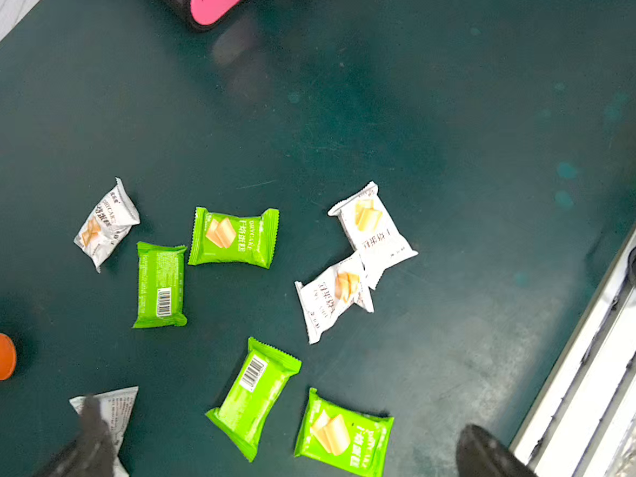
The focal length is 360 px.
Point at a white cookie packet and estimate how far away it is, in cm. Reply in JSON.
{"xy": [373, 232], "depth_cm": 33.9}
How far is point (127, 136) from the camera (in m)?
0.415
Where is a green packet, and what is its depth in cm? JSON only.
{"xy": [239, 417], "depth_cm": 31.0}
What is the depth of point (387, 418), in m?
0.306
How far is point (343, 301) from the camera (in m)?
0.315
